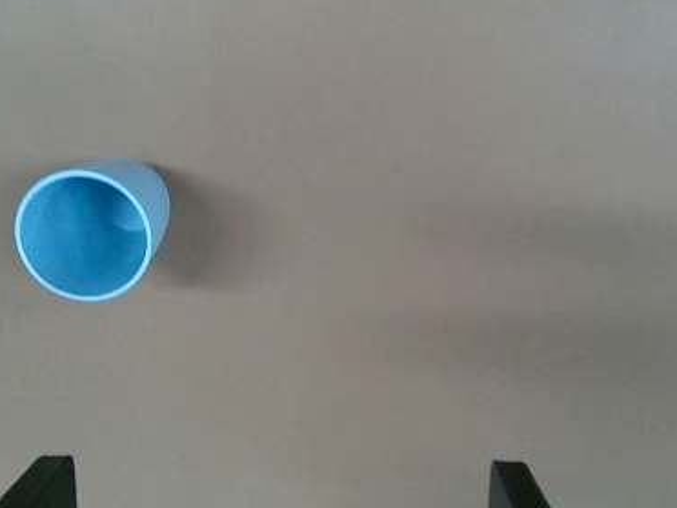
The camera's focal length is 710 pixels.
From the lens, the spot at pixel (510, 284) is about 519 mm away.
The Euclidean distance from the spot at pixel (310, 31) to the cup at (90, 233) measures 207 mm.
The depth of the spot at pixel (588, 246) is 510 mm.
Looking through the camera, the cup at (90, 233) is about 490 mm away.
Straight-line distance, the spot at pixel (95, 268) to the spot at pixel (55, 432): 165 mm.
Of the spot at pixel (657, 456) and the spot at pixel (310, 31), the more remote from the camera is the spot at pixel (657, 456).
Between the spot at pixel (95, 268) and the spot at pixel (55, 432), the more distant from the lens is the spot at pixel (55, 432).
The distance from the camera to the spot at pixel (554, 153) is 491 mm.
